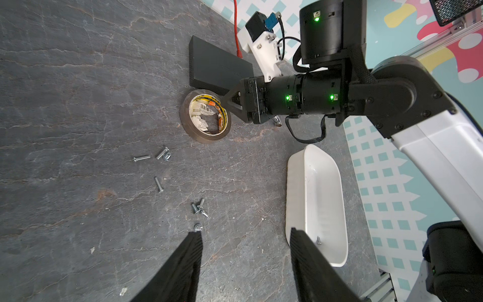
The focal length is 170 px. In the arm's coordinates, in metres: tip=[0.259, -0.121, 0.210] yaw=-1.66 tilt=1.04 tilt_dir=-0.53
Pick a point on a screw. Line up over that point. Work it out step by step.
Screw: at (160, 188)
Spot straight below the gripper: (163, 233)
Error right in the picture ~ -0.015 m
Error up in the picture ~ 0.058 m
Picture right, in the arm's axes = (cos(yaw), sin(yaw)) = (cos(-1.66), sin(-1.66)) = (-0.089, -0.996)
Picture up, in the arm's axes = (-sin(yaw), cos(yaw)) = (0.996, -0.089)
Move = error right * picture right + error up * picture up = -0.015 * (-0.089, -0.996) + 0.058 * (0.996, -0.089) = (0.059, 0.010) m
Target = tip + move = (0.259, -0.121) + (0.059, 0.010) = (0.318, -0.111) m
Distance to move = sqrt(0.059**2 + 0.010**2) = 0.060 m
Lined up to begin with (within 0.02 m)? 0.060 >= 0.02, so no
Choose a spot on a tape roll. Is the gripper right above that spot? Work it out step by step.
Tape roll: at (200, 99)
Spot straight below the gripper: (163, 233)
Error right in the picture ~ 0.023 m
Error up in the picture ~ 0.220 m
Picture right, in the arm's axes = (cos(yaw), sin(yaw)) = (cos(-1.66), sin(-1.66)) = (-0.089, -0.996)
Picture up, in the arm's axes = (-sin(yaw), cos(yaw)) = (0.996, -0.089)
Move = error right * picture right + error up * picture up = 0.023 * (-0.089, -0.996) + 0.220 * (0.996, -0.089) = (0.217, -0.042) m
Target = tip + move = (0.259, -0.121) + (0.217, -0.042) = (0.476, -0.163) m
Distance to move = sqrt(0.217**2 + (-0.042)**2) = 0.221 m
Lined up (within 0.02 m)? 0.221 >= 0.02, so no
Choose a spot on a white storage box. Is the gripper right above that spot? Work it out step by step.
White storage box: at (316, 214)
Spot straight below the gripper: (163, 233)
Error right in the picture ~ 0.381 m
Error up in the picture ~ 0.036 m
Picture right, in the arm's axes = (cos(yaw), sin(yaw)) = (cos(-1.66), sin(-1.66)) = (-0.089, -0.996)
Picture up, in the arm's axes = (-sin(yaw), cos(yaw)) = (0.996, -0.089)
Move = error right * picture right + error up * picture up = 0.381 * (-0.089, -0.996) + 0.036 * (0.996, -0.089) = (0.002, -0.383) m
Target = tip + move = (0.259, -0.121) + (0.002, -0.383) = (0.261, -0.504) m
Distance to move = sqrt(0.002**2 + (-0.383)**2) = 0.383 m
Lined up (within 0.02 m)? 0.383 >= 0.02, so no
